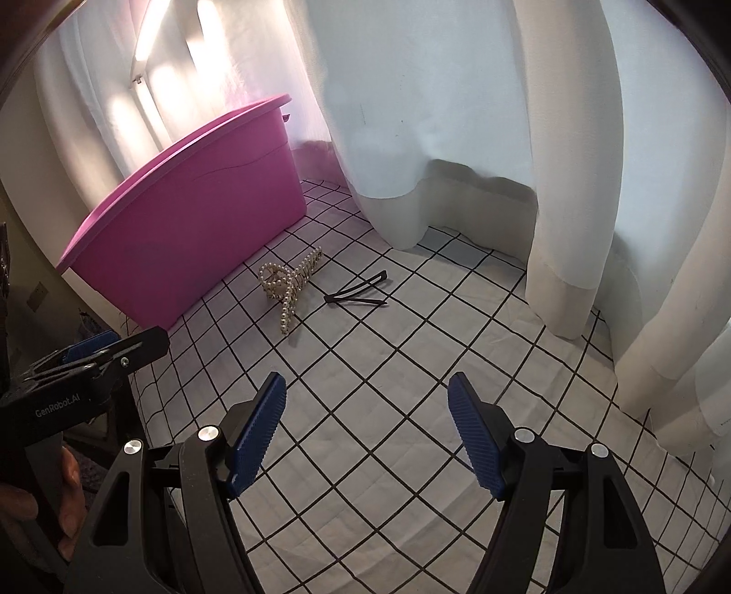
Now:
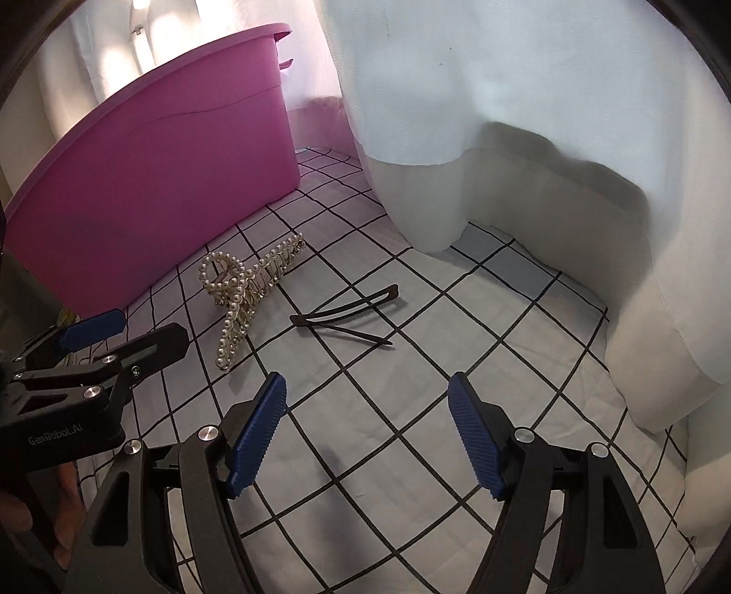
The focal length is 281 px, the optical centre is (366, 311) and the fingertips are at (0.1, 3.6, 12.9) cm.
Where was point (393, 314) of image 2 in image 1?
[385, 288]
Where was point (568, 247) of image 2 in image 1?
[495, 232]
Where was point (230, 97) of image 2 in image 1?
[252, 155]
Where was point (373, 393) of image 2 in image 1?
[379, 330]
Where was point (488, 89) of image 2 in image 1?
[429, 139]
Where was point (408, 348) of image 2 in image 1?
[396, 304]
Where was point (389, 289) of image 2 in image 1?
[380, 273]
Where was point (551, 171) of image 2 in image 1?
[474, 186]
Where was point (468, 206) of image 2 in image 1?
[425, 217]
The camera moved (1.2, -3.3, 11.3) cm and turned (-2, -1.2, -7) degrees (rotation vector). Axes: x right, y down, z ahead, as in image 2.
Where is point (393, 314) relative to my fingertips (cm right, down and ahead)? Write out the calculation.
Same point in image 1: (385, 288)
Lens distortion: small
Corrected for the turn = (385, 288) rotated by (2, 1.2, 7) degrees = (394, 281)
Parallax in y = 281 - 314 = -33 px
Pixels from centre = 281 - 311 = -30 px
Depth = (focal length * move down - pixels from centre * move ahead) / parallax = (281 * (-3.3) - (-30) * 11.3) / (-33) = (-927.3 - (-339)) / (-33) = -588.3 / (-33) = 17.8 cm
Right of the camera = (x - centre x) * depth / focal length = (393 - 366) * 17.8 / 281 = 1.7 cm
Down from the camera = (y - centre y) * depth / focal length = (314 - 311) * 17.8 / 281 = 0.2 cm
From the fingertips = (right, down, depth) - fingertips = (1.7, 0.2, 17.8) - (0.1, 3.6, 12.9) = (1.6, -3.4, 4.9) cm
Is that point where the fingertips would close? no
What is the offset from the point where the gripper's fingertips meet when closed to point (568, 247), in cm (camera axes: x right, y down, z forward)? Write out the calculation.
Same point in image 1: (495, 232)
Lens distortion: too large to triangulate
Depth ~ 15.5 cm
Right of the camera ~ 14.0 cm
Down from the camera ~ -4.5 cm
From the fingertips = (right, down, depth) - fingertips = (14.0, -4.5, 15.5) - (0.1, 3.6, 12.9) = (13.9, -8.1, 2.6) cm
Is that point where the fingertips would close? no
